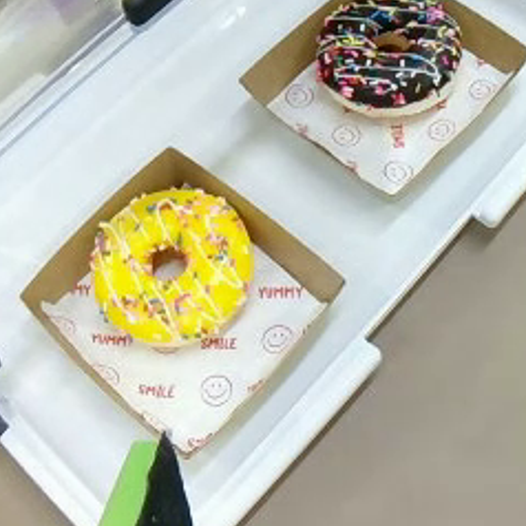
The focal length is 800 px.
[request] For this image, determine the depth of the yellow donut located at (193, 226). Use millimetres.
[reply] About 443 millimetres.
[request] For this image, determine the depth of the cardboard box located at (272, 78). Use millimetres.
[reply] About 510 millimetres.
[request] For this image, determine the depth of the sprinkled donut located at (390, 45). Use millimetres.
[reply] About 497 millimetres.
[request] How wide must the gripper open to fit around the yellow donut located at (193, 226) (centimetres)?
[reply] Roughly 9.1 centimetres.
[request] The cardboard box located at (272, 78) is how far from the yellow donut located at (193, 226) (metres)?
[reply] The distance is about 0.120 metres.
